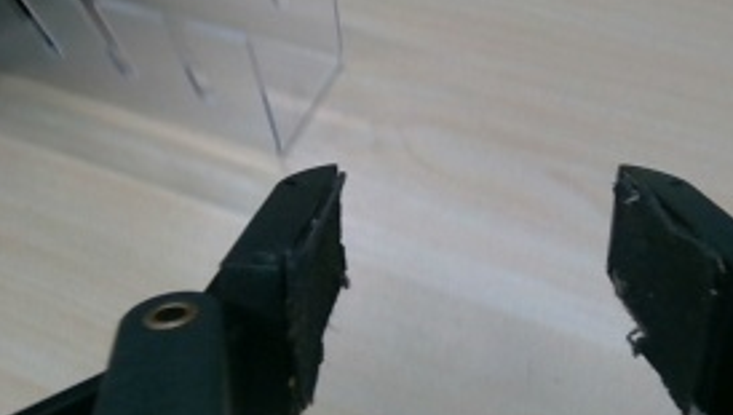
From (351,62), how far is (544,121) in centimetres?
10.1

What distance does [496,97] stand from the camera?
27.6 centimetres

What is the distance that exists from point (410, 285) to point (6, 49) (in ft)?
0.73

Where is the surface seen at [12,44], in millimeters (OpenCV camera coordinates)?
(-163, -76, 281)

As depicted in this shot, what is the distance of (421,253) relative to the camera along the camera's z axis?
23.4 centimetres

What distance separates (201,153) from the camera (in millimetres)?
268

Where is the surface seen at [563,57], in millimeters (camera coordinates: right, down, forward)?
(102, -78, 289)

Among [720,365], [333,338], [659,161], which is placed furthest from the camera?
[659,161]

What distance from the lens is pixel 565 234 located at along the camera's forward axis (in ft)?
0.77

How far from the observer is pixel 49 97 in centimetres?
29.3

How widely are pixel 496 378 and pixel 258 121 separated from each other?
14.9 cm

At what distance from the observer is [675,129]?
26.0cm

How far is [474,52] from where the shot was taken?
11.60 inches

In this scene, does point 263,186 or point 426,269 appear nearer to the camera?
point 426,269

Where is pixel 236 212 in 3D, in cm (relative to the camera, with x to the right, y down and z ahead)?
(-5.3, 0.2, 25.0)

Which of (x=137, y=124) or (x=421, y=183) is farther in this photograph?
(x=137, y=124)

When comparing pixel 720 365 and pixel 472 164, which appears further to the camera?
pixel 472 164

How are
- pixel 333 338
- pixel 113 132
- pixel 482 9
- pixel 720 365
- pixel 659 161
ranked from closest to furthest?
pixel 720 365 < pixel 333 338 < pixel 659 161 < pixel 113 132 < pixel 482 9

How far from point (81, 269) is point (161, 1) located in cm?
16.1

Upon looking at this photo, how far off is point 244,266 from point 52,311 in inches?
7.50

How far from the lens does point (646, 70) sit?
0.923ft

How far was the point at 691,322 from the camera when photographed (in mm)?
72

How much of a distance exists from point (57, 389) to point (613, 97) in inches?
10.27
